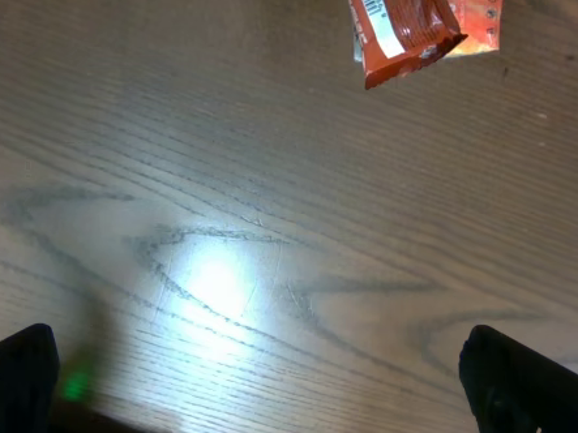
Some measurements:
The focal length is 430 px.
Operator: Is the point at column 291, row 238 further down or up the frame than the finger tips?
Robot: up
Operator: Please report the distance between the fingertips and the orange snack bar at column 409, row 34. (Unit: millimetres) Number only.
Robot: 165
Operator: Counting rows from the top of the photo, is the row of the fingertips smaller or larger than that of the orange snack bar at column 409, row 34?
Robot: larger
